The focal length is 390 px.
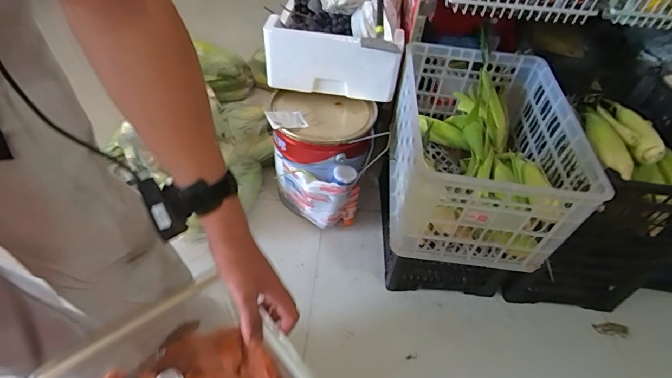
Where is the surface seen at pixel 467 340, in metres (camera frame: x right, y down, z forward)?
(0.337, 0.389, 1.006)

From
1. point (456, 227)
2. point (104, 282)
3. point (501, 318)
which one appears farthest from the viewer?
point (501, 318)

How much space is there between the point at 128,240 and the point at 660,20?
1247 mm

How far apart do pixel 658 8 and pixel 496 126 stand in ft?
1.466

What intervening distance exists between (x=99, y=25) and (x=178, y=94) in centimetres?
7.7

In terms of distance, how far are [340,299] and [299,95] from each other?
58.0cm

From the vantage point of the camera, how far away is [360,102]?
1127 millimetres

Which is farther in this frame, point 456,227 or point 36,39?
point 456,227

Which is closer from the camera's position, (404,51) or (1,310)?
(1,310)

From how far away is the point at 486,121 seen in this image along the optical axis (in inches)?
40.52

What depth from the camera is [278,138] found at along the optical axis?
106.3 cm

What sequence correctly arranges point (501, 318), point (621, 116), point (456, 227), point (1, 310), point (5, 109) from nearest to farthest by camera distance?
point (5, 109) < point (1, 310) < point (456, 227) < point (621, 116) < point (501, 318)

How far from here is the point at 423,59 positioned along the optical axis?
103.4cm

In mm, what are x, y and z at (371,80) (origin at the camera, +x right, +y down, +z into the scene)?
(95, -288, 1051)

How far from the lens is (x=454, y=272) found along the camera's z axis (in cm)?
108.7

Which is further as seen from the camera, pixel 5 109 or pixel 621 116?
pixel 621 116

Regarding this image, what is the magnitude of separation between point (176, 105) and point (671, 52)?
1.456 m

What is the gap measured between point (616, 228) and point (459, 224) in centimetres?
36.7

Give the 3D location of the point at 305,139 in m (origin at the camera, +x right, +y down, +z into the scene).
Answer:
(-0.076, -0.125, 1.003)

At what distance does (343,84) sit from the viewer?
1.060 metres

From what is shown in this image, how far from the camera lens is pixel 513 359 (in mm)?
987

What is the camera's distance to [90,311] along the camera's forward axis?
0.662m

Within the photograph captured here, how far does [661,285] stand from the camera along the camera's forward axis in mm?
1144
